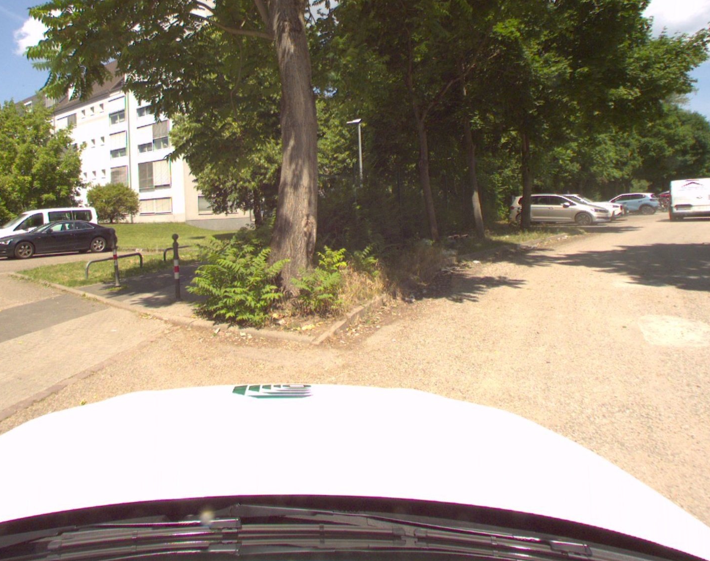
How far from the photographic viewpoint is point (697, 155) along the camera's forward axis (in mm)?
66481

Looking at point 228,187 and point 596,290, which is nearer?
point 596,290

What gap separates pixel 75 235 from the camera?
16.6 m

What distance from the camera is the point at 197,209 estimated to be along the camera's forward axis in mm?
36190

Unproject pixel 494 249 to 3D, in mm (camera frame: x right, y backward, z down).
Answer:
(3392, -13219, -854)

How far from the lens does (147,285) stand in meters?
8.64

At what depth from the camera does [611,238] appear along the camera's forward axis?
55.7 feet

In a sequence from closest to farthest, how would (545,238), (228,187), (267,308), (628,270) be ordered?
(267,308) < (628,270) < (545,238) < (228,187)

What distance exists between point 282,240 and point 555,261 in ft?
24.5

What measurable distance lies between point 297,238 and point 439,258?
5.09m

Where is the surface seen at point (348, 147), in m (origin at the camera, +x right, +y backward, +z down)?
(-0.38, -20.88, -5.74)

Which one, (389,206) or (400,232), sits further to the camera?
(400,232)

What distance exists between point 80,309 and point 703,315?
8.07 meters

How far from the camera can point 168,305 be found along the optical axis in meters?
6.93

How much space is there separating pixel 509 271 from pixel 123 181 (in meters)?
38.2

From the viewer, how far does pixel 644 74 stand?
1645 centimetres

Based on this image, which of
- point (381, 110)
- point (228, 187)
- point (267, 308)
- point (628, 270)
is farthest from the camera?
point (228, 187)

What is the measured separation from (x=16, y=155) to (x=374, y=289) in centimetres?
2581

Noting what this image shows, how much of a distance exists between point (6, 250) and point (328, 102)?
13698mm

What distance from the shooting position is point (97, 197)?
32.6 metres

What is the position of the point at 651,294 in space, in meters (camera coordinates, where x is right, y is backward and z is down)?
(4.04, -7.81, 0.11)

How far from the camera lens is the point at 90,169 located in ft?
137
